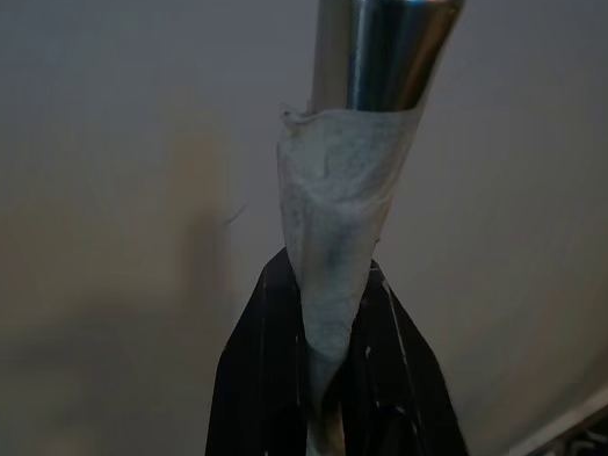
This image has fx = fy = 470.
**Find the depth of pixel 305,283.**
7.1 cm.

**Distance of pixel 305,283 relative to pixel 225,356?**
1.8 cm.

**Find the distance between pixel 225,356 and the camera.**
7.3 cm.

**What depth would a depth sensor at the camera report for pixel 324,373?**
7.6 cm.

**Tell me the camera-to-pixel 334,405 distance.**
7.9 cm.

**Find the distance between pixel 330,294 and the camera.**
7.0 cm.

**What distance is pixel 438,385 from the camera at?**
7.0 cm.

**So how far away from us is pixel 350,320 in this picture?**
7.4 cm.

